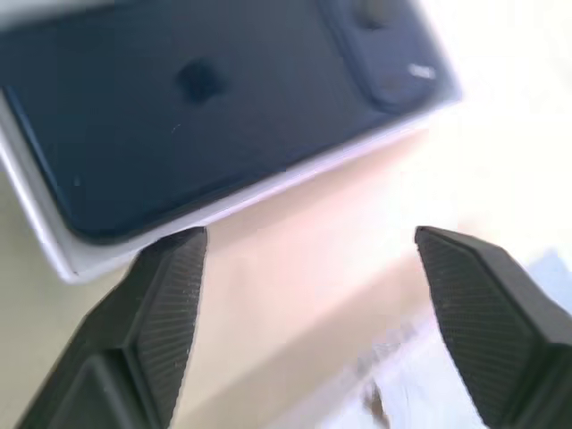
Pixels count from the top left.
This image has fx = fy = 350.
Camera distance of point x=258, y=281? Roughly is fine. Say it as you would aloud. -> One hundred forty-four millimetres
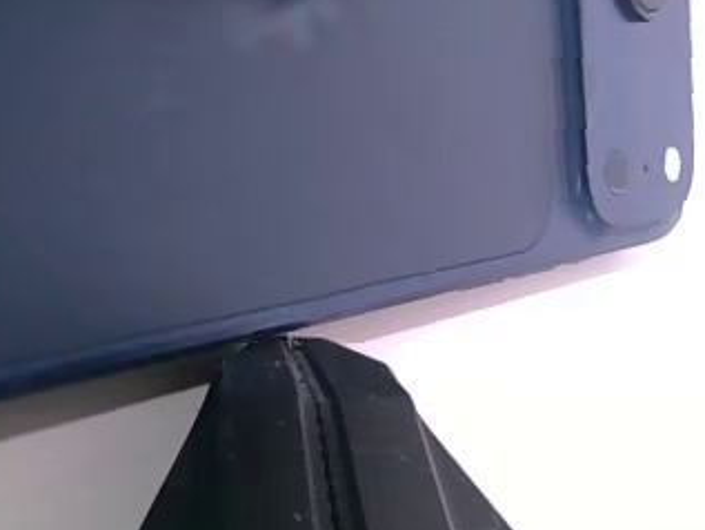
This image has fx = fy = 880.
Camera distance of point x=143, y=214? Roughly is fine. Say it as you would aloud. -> Eighty-six millimetres
